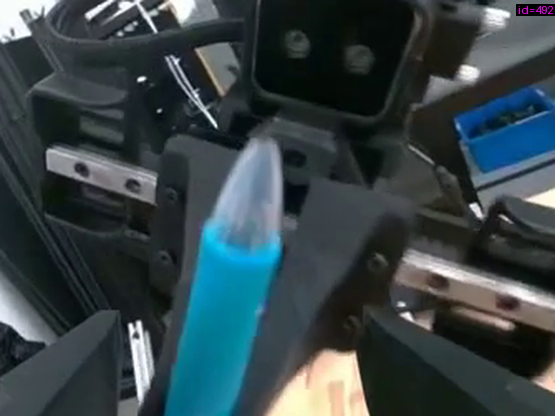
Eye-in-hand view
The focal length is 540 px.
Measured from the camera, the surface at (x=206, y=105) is 344.8cm away.
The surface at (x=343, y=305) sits 15.4cm from the camera.
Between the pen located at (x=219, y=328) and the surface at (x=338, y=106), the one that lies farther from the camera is the surface at (x=338, y=106).
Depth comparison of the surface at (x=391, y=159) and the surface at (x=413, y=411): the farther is the surface at (x=391, y=159).
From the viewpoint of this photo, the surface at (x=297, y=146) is 16.6cm away.
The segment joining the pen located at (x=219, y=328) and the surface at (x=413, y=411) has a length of 3.4cm.
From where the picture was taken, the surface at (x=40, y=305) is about 303.6cm away.
